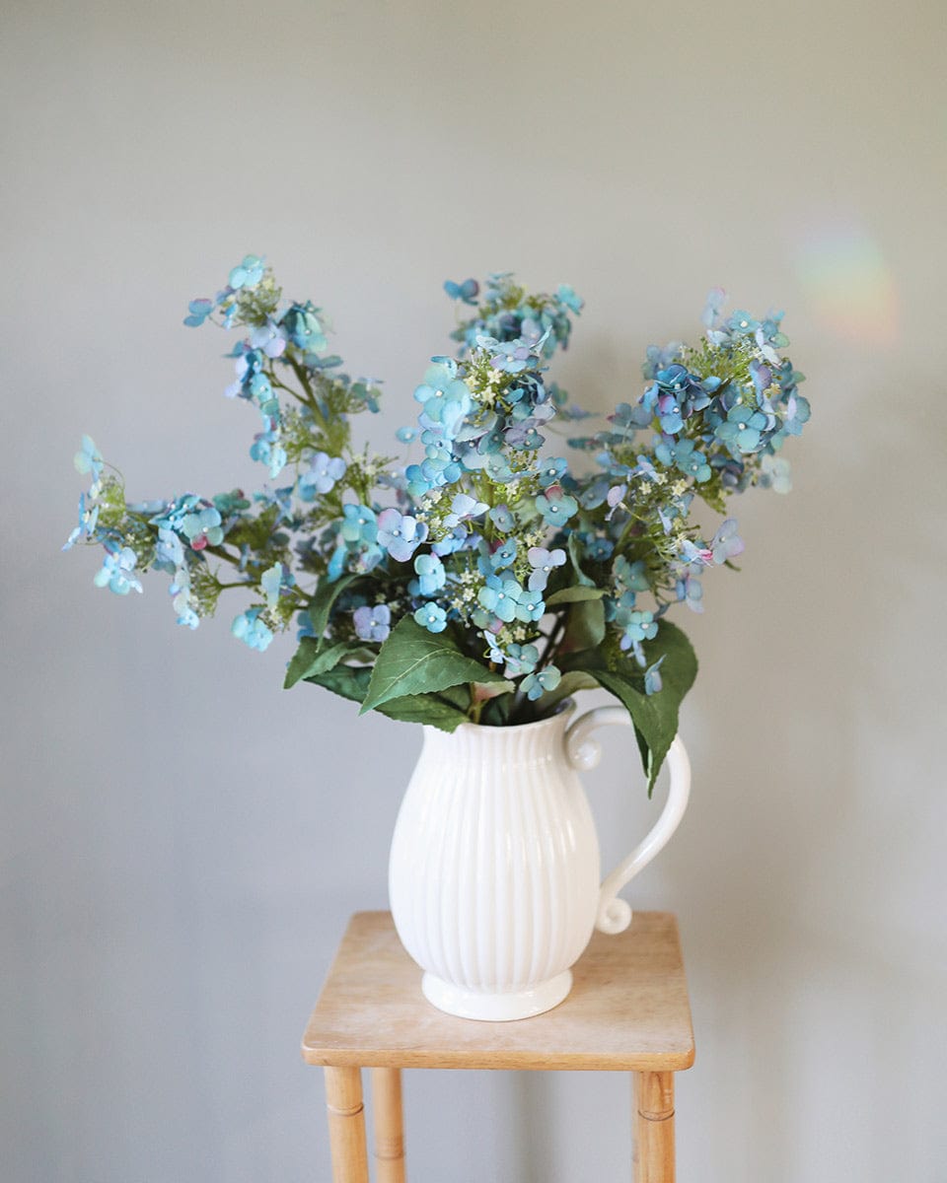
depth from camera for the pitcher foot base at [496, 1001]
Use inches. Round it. approx. 55in
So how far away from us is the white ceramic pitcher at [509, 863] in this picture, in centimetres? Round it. approx. 136cm
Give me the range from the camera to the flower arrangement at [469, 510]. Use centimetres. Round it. approx. 125cm
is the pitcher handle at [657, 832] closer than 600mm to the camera no
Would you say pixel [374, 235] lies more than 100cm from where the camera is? yes
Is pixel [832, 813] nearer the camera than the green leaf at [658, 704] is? no
